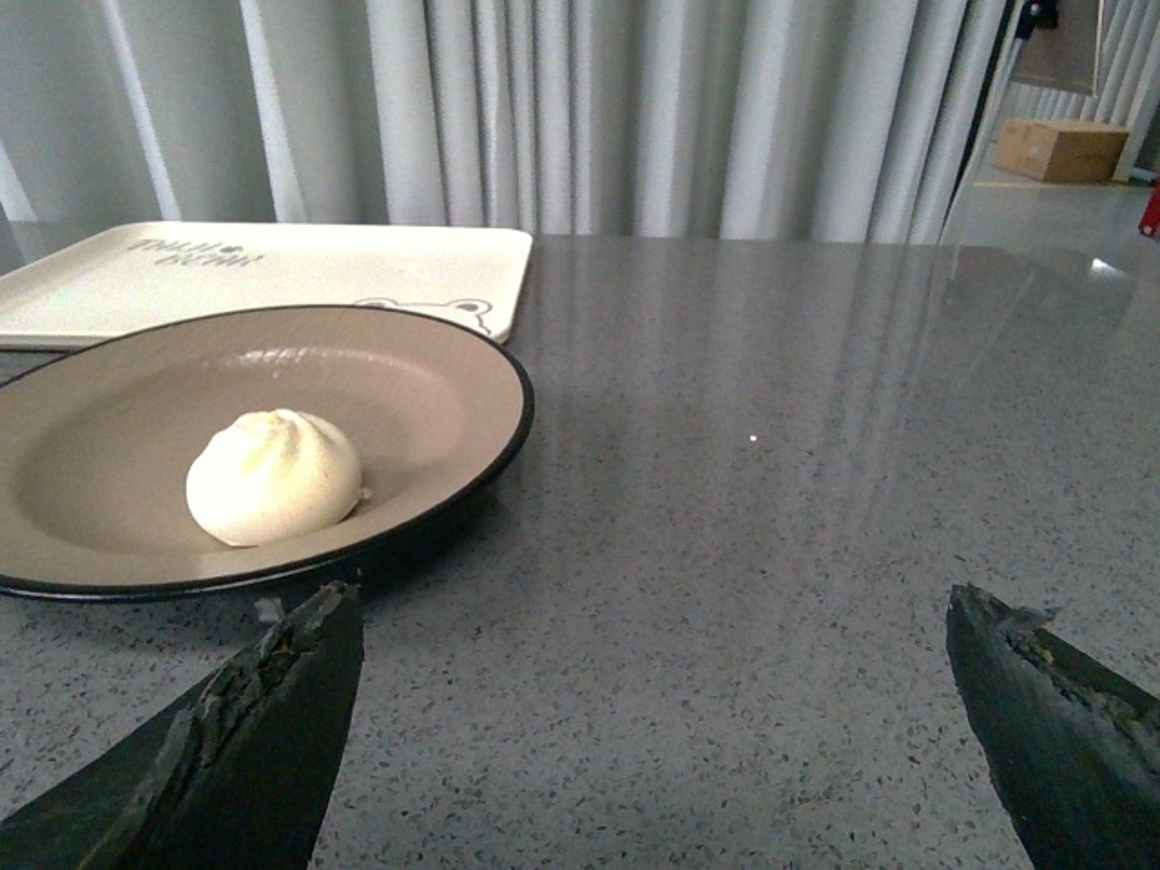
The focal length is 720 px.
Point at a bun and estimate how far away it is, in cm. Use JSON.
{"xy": [272, 475], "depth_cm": 23.4}
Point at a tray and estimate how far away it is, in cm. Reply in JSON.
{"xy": [272, 272], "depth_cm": 59.1}
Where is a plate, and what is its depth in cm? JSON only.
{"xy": [426, 390], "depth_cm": 33.4}
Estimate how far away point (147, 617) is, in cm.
25.3
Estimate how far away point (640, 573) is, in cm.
27.8
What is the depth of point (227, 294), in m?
0.543
